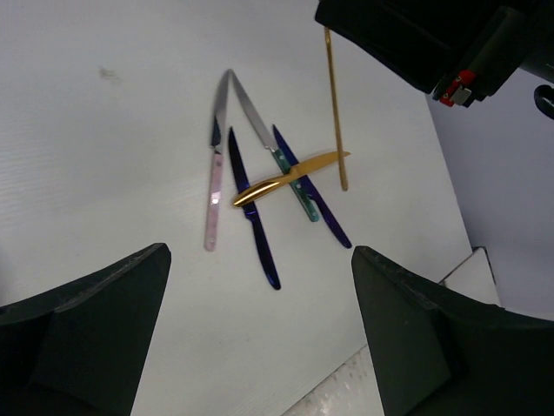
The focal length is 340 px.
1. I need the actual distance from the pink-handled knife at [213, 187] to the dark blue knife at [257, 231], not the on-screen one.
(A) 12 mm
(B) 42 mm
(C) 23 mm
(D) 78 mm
(D) 78 mm
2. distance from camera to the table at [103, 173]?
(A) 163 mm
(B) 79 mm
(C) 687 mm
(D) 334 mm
(D) 334 mm
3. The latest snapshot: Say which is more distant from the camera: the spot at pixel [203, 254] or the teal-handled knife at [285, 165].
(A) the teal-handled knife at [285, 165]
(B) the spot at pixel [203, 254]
(A) the teal-handled knife at [285, 165]
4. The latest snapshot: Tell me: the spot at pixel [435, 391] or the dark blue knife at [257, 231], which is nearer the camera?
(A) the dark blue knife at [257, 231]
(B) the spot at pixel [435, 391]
(B) the spot at pixel [435, 391]
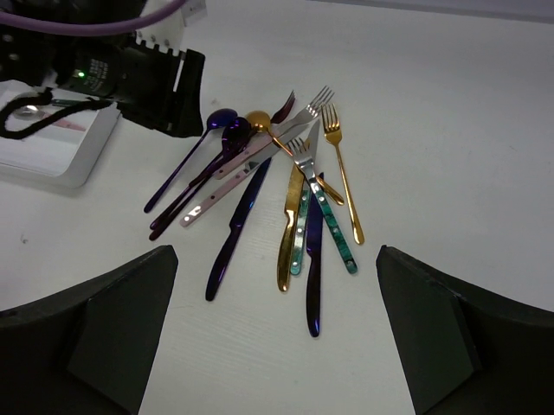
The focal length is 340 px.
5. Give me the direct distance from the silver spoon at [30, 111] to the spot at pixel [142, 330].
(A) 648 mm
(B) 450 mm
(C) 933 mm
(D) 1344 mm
(A) 648 mm
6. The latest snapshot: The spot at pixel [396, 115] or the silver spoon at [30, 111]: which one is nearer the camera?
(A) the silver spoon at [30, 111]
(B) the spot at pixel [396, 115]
(B) the spot at pixel [396, 115]
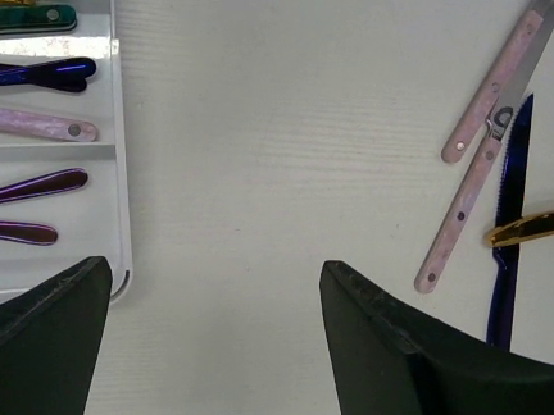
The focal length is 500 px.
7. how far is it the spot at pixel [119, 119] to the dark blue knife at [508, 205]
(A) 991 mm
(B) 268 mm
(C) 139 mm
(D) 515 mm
(B) 268 mm
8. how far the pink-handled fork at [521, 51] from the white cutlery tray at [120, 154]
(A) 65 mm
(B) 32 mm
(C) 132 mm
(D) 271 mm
(D) 271 mm
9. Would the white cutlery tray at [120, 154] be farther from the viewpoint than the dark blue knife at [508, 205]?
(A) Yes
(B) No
(B) No
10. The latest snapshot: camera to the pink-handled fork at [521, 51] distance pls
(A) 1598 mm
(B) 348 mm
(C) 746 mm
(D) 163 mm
(B) 348 mm
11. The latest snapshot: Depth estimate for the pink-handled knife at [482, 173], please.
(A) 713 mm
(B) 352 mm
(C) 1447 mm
(B) 352 mm
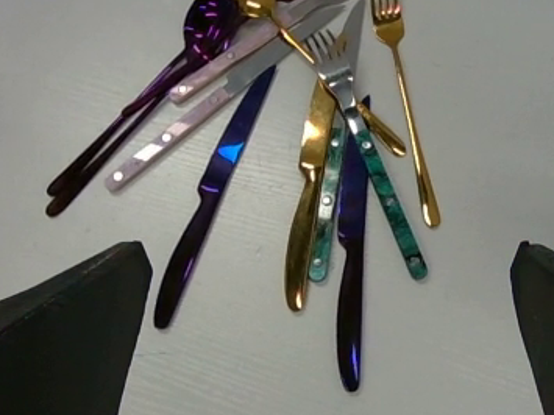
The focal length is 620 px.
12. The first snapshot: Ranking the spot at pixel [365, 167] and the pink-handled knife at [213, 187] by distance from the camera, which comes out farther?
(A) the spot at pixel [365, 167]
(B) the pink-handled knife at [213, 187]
(A) the spot at pixel [365, 167]
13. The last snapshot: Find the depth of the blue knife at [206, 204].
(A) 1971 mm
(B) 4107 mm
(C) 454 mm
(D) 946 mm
(C) 454 mm
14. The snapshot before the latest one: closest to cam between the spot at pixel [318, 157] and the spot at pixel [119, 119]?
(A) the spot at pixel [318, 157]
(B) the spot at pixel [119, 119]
(B) the spot at pixel [119, 119]
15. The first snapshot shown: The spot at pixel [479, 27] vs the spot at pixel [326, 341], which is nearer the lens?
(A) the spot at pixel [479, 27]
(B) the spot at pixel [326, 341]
(A) the spot at pixel [479, 27]
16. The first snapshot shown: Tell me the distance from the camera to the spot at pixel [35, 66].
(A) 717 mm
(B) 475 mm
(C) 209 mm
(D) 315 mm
(D) 315 mm
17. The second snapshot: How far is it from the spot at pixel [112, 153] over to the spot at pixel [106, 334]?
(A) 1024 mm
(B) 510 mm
(B) 510 mm
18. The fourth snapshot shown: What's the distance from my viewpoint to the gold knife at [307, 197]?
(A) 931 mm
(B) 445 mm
(B) 445 mm
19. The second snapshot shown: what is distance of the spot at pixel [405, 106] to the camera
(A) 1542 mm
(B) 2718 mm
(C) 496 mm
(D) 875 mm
(C) 496 mm
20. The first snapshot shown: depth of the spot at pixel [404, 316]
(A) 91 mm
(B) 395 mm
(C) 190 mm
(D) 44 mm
(A) 91 mm
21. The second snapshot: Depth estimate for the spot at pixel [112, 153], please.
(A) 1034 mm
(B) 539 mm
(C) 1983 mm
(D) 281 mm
(B) 539 mm
